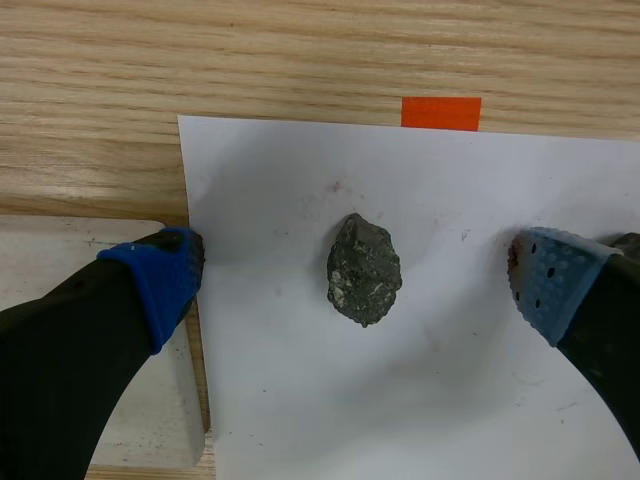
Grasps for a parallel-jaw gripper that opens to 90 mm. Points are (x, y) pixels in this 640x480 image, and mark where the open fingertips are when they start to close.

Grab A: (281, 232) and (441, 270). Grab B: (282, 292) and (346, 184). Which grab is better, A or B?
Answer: A

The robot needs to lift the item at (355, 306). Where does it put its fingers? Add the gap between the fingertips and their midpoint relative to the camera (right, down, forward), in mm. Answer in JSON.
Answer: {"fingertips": [[291, 240], [424, 284]], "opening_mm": 42, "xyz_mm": [11, 4, 114]}

